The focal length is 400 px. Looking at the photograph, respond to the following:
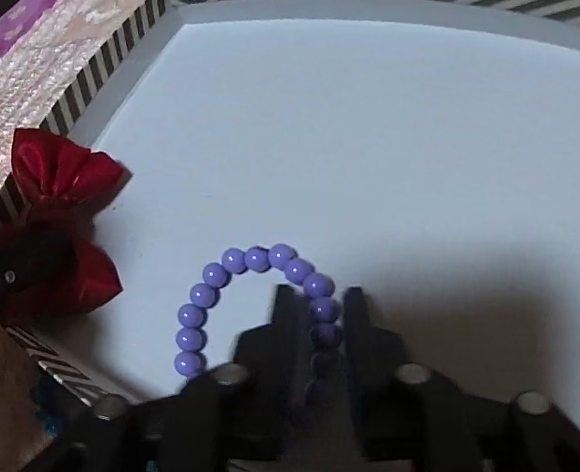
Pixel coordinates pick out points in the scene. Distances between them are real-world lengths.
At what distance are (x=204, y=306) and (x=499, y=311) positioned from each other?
0.345 feet

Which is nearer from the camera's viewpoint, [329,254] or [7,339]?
[329,254]

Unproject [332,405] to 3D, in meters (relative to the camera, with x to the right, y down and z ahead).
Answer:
(0.013, 0.055, 0.118)

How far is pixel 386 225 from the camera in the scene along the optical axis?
0.467 feet

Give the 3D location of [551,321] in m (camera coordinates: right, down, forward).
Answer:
(0.087, 0.031, 0.110)

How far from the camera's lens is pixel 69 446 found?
0.057 metres

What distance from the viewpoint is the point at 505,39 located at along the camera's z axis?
166 mm

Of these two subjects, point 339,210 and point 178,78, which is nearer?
point 339,210

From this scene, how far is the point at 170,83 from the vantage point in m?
0.219

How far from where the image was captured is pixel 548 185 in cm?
13.0

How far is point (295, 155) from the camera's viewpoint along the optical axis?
16.8cm

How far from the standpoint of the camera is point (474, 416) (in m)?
0.066

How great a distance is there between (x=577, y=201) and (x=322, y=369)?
0.115 m

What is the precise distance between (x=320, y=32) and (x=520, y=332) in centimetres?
18.5

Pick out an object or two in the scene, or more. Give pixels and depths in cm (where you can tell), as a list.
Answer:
- purple bead bracelet [203, 290]
- red satin pouch [54, 168]: 16.4 cm

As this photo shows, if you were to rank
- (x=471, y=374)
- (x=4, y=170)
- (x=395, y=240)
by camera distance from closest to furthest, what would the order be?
(x=471, y=374), (x=395, y=240), (x=4, y=170)

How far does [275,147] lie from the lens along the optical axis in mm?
173

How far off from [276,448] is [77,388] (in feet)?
0.266
